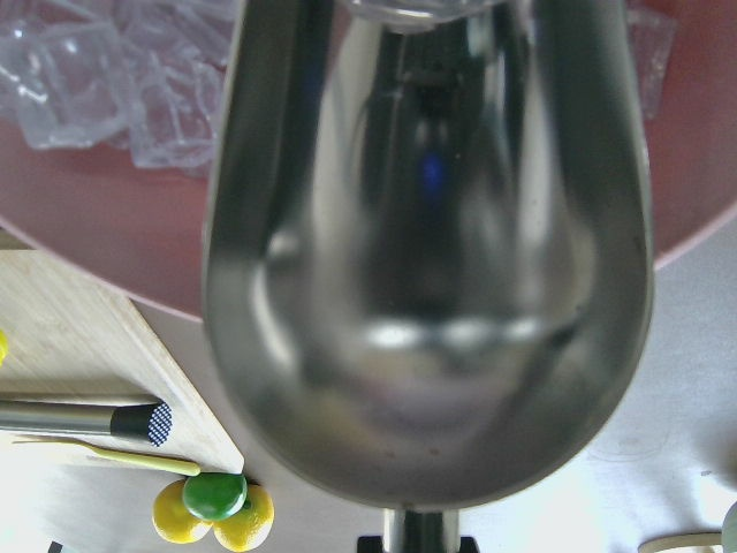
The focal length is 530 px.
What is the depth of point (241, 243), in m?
0.110
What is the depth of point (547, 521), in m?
0.612
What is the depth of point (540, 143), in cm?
10.4
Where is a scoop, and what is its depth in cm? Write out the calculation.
Pixel: (428, 279)
Opposite edges: (428, 31), (428, 512)
Size in the image = 512 - 31 = 481 px
Actual size ≈ 9.6 cm
Depth = focal length · actual size / size in the image = 530 · 9.6 / 481 = 10.6 cm
